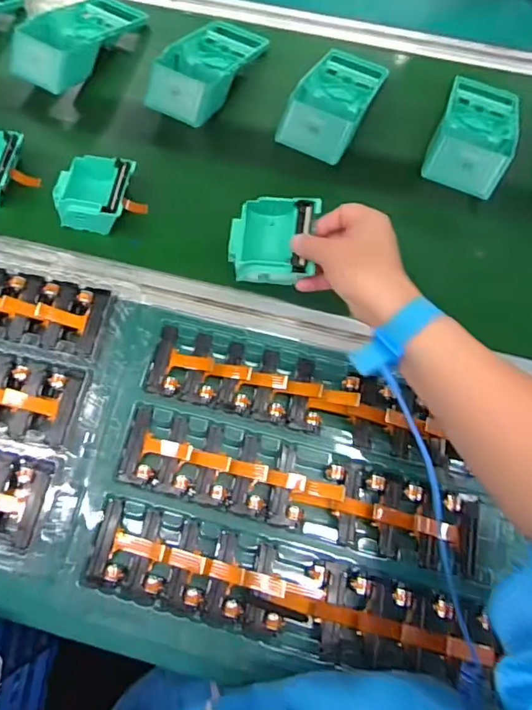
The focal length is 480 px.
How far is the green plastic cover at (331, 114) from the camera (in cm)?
57.7
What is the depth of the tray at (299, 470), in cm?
40.7
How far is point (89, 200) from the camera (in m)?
0.496
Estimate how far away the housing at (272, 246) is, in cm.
46.6
